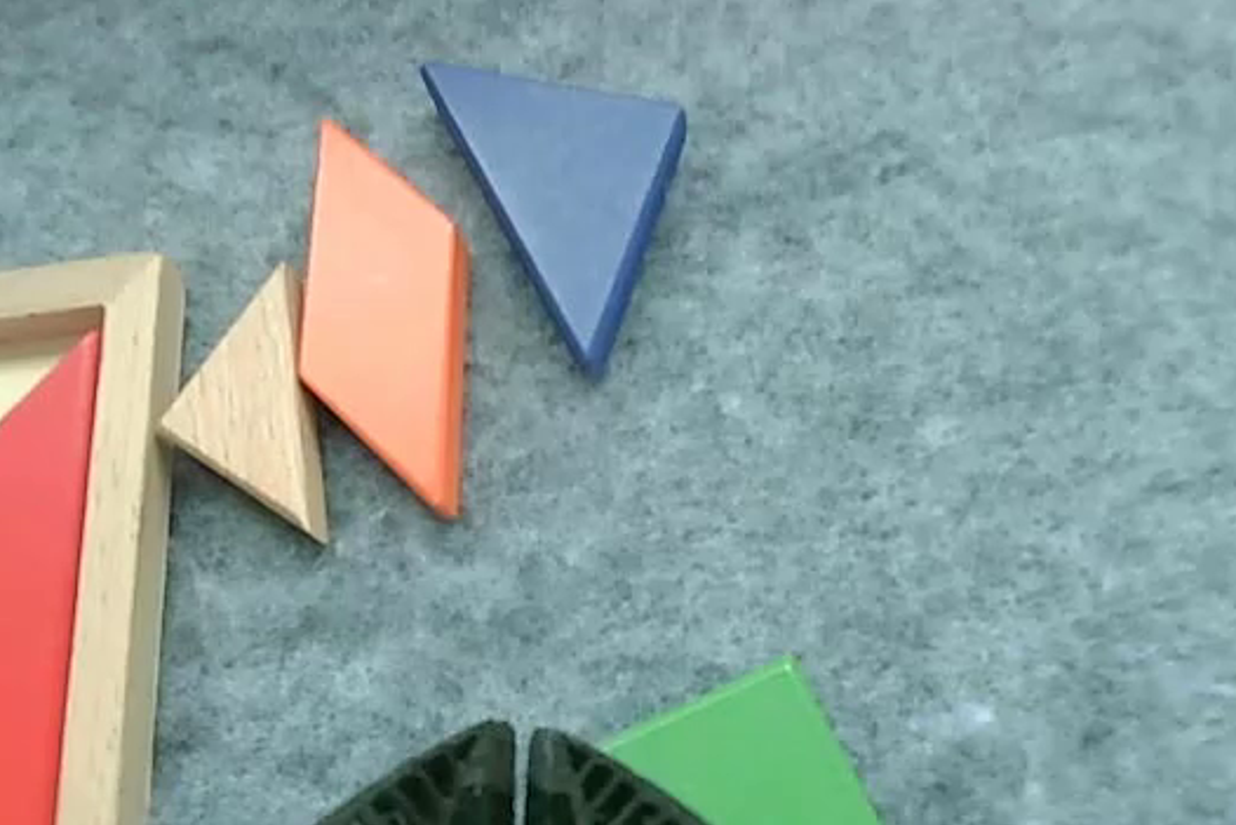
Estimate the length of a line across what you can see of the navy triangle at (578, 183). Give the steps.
Physical span ~ 3.3 cm
Opposite edges: (504, 225), (685, 126)
Apparent span = sqrt((685 - 504)**2 + (225 - 126)**2) = 206 px
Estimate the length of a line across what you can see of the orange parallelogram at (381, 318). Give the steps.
Physical span ~ 2.6 cm
Opposite edges: (305, 316), (465, 322)
Apparent span = sqrt((465 - 305)**2 + (322 - 316)**2) = 160 px
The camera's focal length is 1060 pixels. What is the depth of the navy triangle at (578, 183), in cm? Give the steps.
Distance from the camera = focal length * physical span / apparent span = 1060 * 3.3 / 206 = 17.0 cm
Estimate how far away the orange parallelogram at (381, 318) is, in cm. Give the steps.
Distance from the camera = focal length * physical span / apparent span = 1060 * 2.6 / 160 = 17.2 cm
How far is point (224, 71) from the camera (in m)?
0.200
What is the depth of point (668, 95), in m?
0.184
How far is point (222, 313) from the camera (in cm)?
18.3
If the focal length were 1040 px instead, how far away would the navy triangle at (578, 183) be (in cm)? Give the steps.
Distance from the camera = focal length * physical span / apparent span = 1040 * 3.3 / 206 = 16.7 cm
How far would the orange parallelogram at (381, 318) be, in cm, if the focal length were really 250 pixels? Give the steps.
Distance from the camera = focal length * physical span / apparent span = 250 * 2.6 / 160 = 4.1 cm
